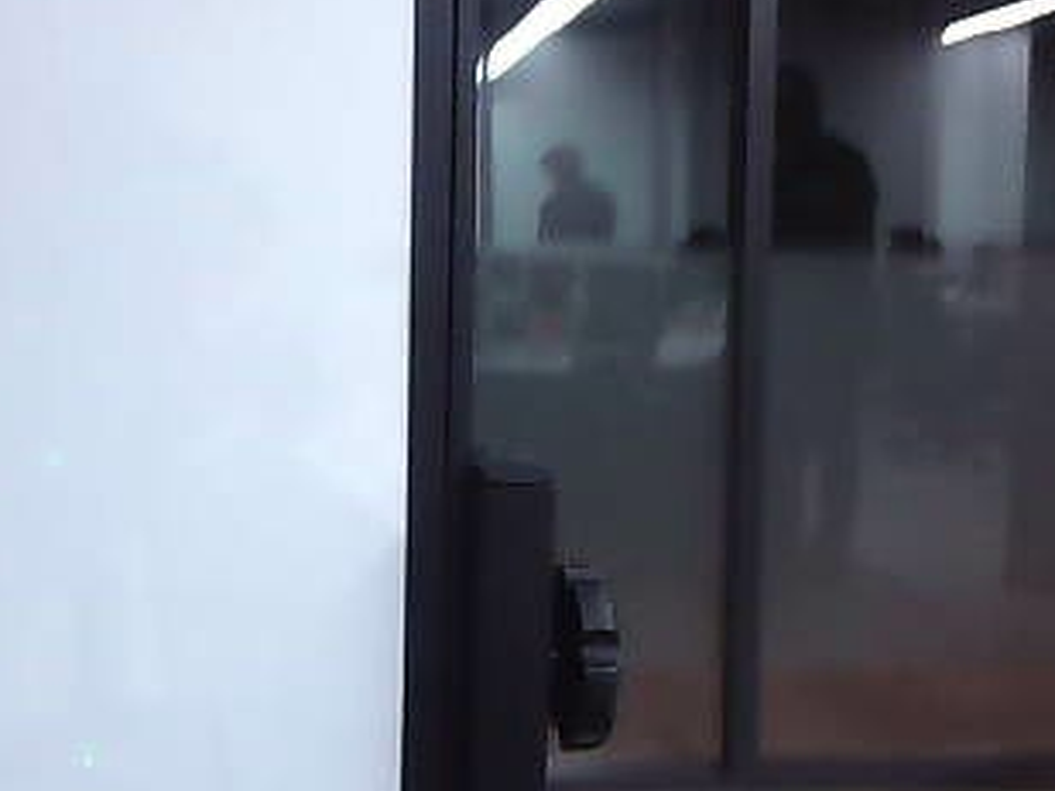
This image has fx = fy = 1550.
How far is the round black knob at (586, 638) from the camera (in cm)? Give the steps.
True span ≈ 5.0 cm
Edge pixels: (583, 752), (589, 567)
Span in pixels = √((589 − 583)² + (752 − 567)²) = 185 px
Distance from the camera = focal length × true span ÷ span in pixels = 1550 × 5.0 ÷ 185 = 41.9 cm
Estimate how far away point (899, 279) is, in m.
2.644
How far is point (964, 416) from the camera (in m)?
2.700
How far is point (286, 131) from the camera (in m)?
0.398
